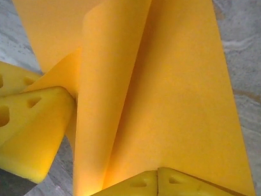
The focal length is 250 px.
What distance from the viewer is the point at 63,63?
10.8 centimetres

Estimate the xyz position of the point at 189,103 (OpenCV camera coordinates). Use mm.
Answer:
(17, 1, 72)

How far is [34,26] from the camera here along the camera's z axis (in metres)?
0.123

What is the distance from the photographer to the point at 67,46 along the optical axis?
0.109 m

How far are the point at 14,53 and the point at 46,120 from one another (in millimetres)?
70

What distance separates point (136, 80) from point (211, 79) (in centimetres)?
2.7

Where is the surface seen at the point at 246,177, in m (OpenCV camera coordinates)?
(0.032, 0.022, 0.068)

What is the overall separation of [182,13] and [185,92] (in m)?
0.022

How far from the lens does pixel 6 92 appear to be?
0.349ft

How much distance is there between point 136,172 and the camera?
0.338 ft

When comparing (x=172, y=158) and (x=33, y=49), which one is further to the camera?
(x=33, y=49)

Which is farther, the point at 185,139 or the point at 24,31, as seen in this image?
the point at 24,31

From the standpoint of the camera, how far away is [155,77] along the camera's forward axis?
7.7cm

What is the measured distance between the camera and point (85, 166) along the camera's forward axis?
10.9cm

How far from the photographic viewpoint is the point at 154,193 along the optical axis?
73mm

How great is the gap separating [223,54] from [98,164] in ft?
0.232

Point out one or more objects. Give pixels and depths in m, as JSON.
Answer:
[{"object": "sheet", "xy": [167, 75], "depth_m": 0.073}]

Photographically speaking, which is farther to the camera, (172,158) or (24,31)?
(24,31)
